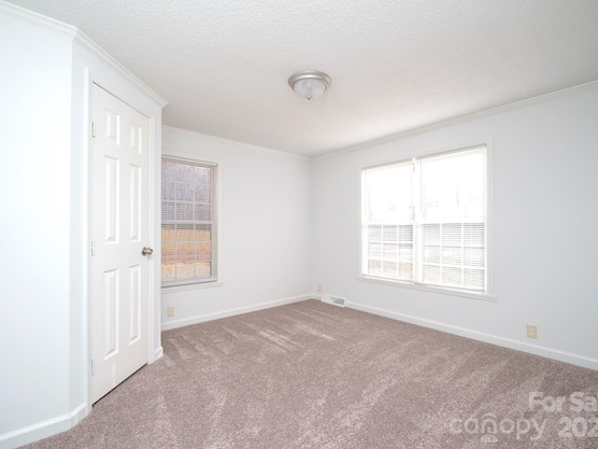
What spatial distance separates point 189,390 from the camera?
7.55 feet

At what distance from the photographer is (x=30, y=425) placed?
174 cm

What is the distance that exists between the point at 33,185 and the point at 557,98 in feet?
13.7

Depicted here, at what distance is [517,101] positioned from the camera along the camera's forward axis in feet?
10.0

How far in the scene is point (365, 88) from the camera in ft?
9.03

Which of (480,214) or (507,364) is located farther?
(480,214)

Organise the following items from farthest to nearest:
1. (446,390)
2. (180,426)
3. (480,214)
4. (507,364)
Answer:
(480,214) → (507,364) → (446,390) → (180,426)

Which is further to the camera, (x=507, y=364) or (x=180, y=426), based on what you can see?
(x=507, y=364)

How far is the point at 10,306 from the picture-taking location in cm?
170

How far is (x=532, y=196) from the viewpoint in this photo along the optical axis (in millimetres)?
3007

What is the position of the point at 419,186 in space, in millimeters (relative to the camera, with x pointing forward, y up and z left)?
(3987, 484, -1556)

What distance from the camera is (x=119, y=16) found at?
72.2 inches

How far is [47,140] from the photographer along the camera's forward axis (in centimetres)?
182

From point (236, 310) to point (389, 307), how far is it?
2.14m

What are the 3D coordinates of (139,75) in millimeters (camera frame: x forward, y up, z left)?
(2524, 1218, 1312)

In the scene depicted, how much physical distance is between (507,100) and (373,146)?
5.64 feet

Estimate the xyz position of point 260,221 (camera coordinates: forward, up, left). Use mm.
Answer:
(4729, 49, 586)

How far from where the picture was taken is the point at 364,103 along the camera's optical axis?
3074mm

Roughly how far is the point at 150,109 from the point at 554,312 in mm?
4161

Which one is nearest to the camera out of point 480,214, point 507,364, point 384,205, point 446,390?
point 446,390

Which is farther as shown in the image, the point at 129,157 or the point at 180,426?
the point at 129,157

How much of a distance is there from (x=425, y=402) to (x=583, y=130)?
8.79 feet

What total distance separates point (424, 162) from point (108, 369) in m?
3.90
